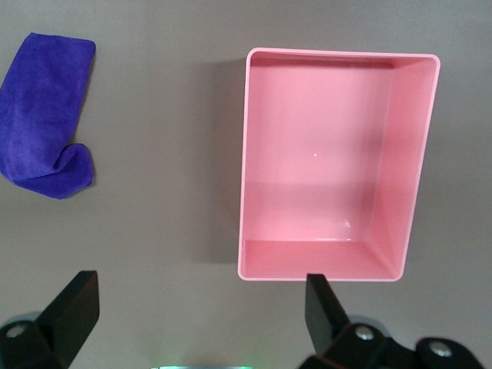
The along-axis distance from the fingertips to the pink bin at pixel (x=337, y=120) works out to 15.4 in.
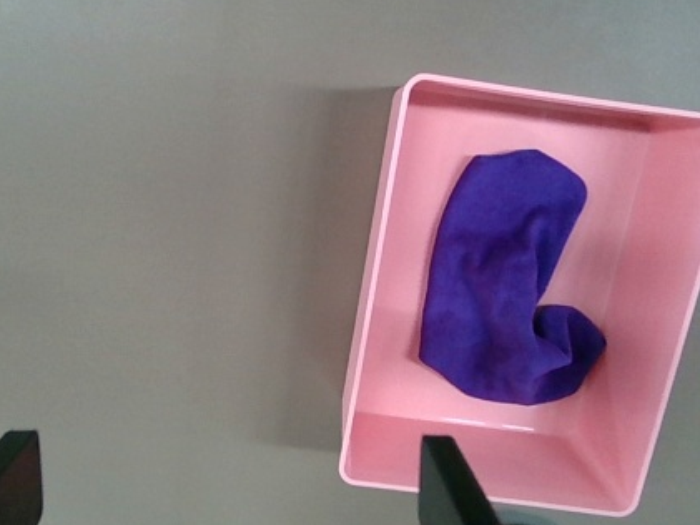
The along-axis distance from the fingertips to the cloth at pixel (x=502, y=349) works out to 15.0 in.
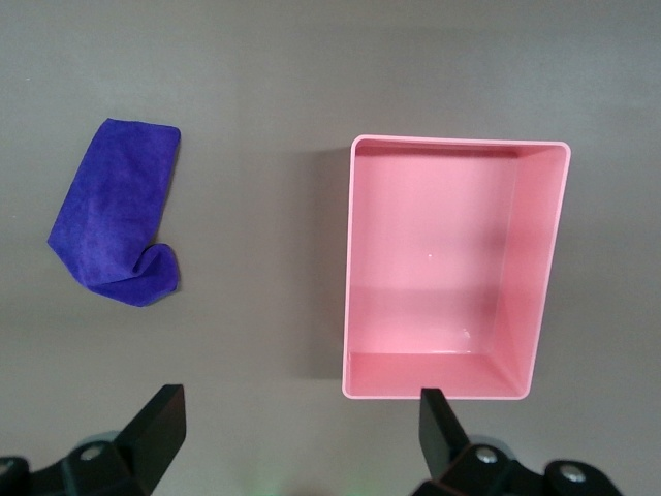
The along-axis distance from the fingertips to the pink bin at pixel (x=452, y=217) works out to 15.4 in.
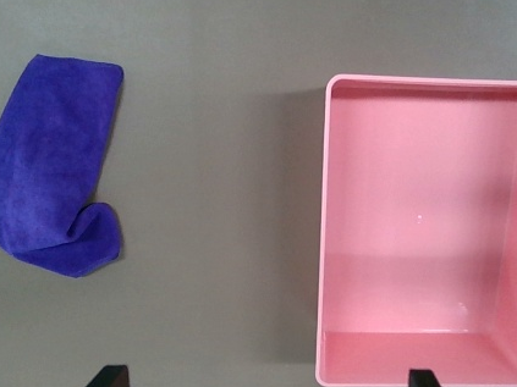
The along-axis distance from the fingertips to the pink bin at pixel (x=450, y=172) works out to 15.3 in.
